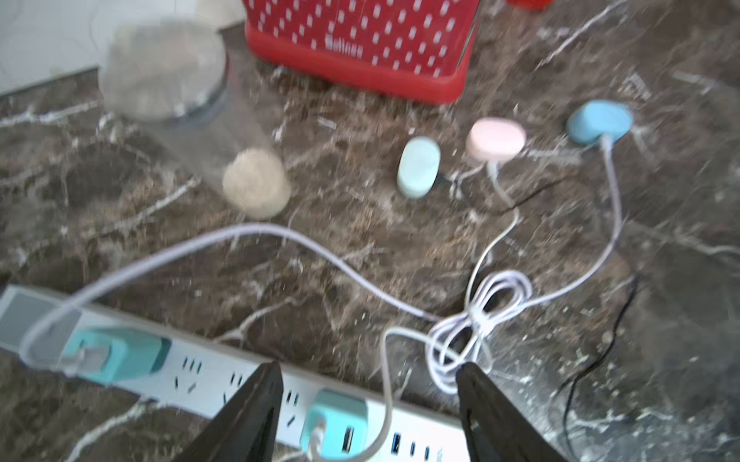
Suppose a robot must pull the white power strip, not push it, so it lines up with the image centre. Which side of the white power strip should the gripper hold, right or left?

Right

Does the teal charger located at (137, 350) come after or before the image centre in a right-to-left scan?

After

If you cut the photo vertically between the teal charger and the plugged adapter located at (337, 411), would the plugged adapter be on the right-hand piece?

Yes

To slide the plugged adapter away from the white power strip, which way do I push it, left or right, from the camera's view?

Right

